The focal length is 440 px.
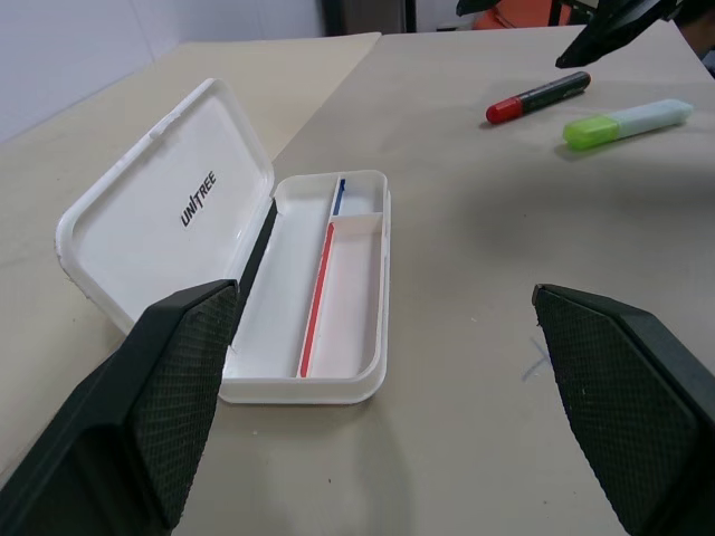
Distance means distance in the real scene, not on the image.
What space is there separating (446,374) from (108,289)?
0.15 metres

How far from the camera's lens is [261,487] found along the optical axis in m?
0.19

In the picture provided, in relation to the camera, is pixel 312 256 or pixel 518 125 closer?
pixel 312 256

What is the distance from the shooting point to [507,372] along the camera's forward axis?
20.5cm

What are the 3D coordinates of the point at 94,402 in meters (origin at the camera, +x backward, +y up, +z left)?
(-0.058, -0.018, 0.035)

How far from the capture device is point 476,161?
361 mm

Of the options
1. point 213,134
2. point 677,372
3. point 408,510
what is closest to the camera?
point 677,372

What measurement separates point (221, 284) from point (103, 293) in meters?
0.10

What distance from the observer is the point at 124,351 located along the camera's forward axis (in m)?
0.07

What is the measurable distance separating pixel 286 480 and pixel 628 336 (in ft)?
0.53

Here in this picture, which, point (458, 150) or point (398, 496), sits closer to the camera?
point (398, 496)

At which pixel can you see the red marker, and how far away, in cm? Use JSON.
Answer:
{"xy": [536, 97], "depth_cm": 41.0}

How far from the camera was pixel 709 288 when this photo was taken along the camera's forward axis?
0.23 m

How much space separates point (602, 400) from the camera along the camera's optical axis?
7.6 centimetres

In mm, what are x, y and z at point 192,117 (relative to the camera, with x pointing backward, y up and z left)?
(-247, 86, 92)

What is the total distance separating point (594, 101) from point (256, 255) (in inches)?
13.80

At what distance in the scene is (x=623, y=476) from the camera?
70 mm

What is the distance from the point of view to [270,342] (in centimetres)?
24.5
